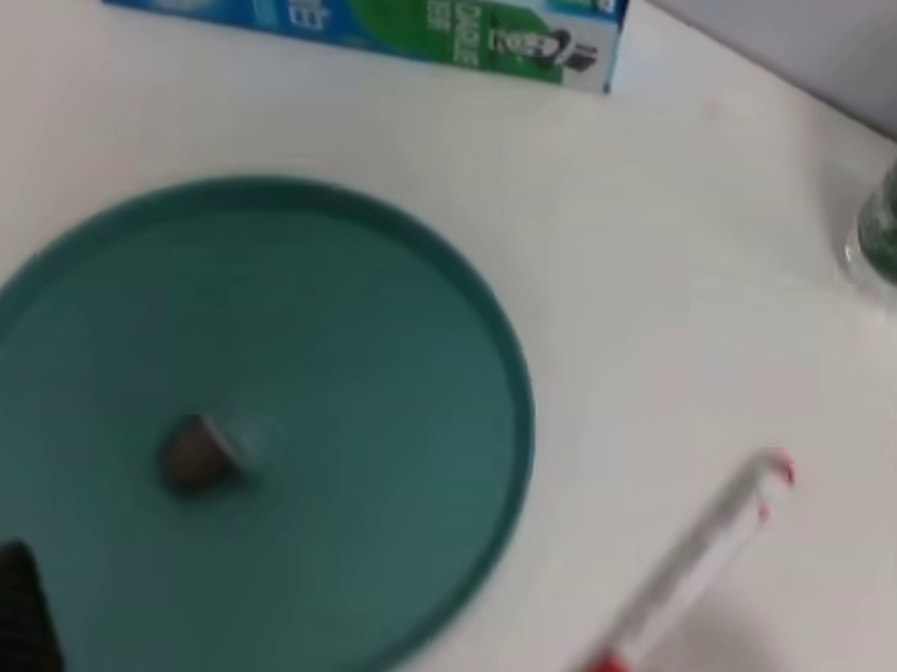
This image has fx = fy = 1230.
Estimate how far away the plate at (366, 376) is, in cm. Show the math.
True size ≈ 20.4 cm
Opposite edges: (46, 252), (430, 636)
Apparent size = √((430 − 46)² + (636 − 252)²) = 543 px
Depth = focal length × true size ÷ apparent size = 1230 × 20.4 ÷ 543 = 46.2 cm
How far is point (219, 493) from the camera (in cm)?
44.9
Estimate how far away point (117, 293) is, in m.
0.478
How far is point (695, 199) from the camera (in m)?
0.548
